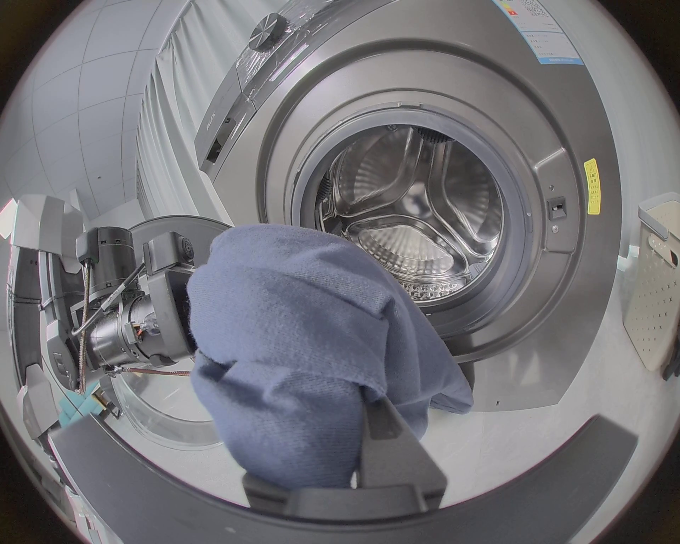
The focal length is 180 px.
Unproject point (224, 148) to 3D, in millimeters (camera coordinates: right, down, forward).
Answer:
(-206, -216, 253)

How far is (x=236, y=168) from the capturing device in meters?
0.266

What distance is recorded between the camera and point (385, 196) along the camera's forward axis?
0.467 meters

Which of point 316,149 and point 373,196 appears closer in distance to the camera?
point 316,149

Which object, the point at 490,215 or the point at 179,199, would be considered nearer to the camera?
the point at 490,215

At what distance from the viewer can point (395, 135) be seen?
0.383m

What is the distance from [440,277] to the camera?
50.1 cm

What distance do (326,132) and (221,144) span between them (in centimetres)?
21.6

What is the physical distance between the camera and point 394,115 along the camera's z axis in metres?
0.142

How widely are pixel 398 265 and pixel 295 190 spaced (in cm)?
41.1

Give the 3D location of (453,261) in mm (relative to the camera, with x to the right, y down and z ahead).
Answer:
(318, -28, 468)

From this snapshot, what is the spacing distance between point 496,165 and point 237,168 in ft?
1.183

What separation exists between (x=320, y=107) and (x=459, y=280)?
51.6cm

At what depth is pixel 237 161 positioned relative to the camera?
25.6 cm

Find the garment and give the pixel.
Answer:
(298, 339)

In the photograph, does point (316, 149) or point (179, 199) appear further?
point (179, 199)

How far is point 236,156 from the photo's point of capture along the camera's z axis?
0.250 meters

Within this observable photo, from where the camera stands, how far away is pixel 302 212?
26.8cm
